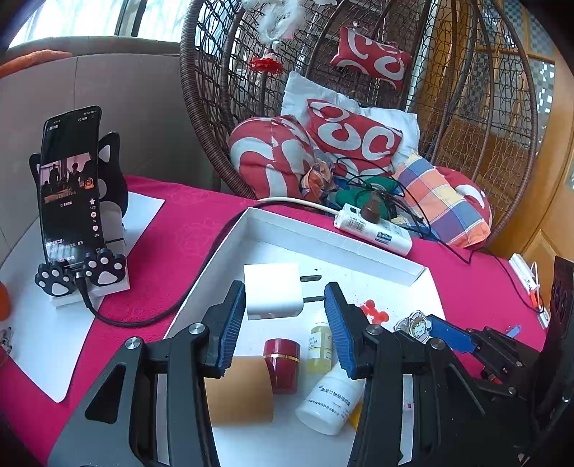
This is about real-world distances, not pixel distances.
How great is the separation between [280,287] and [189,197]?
0.261m

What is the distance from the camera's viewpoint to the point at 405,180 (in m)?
0.579

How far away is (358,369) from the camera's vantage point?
65 mm

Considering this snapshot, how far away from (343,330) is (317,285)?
6.14 inches

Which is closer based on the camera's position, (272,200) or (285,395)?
(285,395)

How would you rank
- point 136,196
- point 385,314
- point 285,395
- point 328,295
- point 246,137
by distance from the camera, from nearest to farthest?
point 328,295
point 285,395
point 385,314
point 136,196
point 246,137

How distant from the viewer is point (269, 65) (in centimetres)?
37.7

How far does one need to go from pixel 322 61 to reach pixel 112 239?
842 millimetres

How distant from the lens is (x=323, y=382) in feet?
0.428

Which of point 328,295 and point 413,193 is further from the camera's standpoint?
point 413,193

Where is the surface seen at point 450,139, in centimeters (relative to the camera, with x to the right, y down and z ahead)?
(63.3, -38.8, 60.7)

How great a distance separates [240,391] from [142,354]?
2.65 inches

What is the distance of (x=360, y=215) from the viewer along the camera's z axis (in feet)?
1.062

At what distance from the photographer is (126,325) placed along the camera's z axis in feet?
0.475

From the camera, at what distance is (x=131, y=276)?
0.607 ft

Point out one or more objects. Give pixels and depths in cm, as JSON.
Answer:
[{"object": "power strip", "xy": [373, 228], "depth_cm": 30.9}, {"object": "cat stand", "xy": [113, 183], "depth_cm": 15.8}, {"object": "white tray", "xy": [337, 243], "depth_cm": 25.0}, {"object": "white bottle", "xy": [330, 402], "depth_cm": 11.6}, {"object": "wicker hanging chair", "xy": [251, 90], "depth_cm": 48.2}, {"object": "tape roll", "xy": [240, 390], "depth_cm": 10.4}]

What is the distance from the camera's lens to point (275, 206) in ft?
1.080

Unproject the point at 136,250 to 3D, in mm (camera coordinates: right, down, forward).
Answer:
(-170, 12, 210)
